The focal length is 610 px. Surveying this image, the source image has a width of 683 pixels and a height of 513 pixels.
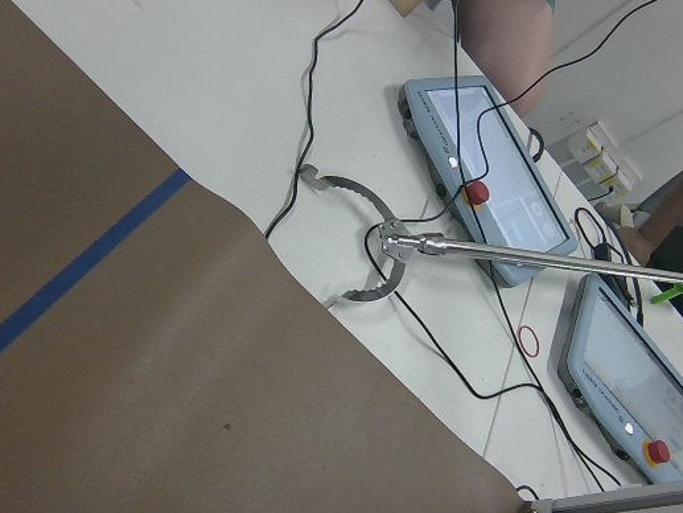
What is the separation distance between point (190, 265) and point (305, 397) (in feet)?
0.366

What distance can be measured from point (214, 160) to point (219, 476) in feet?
1.041

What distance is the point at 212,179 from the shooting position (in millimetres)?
561

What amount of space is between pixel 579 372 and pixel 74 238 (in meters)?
0.638

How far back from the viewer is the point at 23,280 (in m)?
0.318

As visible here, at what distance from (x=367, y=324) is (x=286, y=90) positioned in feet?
0.895

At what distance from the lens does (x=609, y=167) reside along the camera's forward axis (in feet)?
7.449

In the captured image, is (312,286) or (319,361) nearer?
(319,361)

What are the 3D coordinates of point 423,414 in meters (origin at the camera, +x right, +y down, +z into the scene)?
(0.061, 0.118, 0.456)

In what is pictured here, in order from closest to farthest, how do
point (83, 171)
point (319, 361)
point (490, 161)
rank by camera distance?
point (83, 171), point (319, 361), point (490, 161)

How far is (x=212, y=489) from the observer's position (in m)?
0.335

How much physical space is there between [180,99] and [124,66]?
0.054 meters

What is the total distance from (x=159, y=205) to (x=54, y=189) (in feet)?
0.197

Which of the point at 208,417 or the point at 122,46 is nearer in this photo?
the point at 208,417

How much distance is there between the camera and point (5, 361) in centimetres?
29.8

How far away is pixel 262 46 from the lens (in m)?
0.683

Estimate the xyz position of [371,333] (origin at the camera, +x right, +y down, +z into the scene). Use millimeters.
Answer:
(30, 77, 608)

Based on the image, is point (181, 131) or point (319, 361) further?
point (181, 131)

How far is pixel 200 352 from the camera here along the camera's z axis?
36.3cm

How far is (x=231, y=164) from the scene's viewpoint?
0.584 metres

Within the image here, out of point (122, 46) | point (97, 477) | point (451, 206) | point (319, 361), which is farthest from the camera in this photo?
point (451, 206)

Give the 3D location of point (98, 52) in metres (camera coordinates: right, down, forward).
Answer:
(-0.209, -0.176, 0.538)

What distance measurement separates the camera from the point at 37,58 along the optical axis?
0.374 m
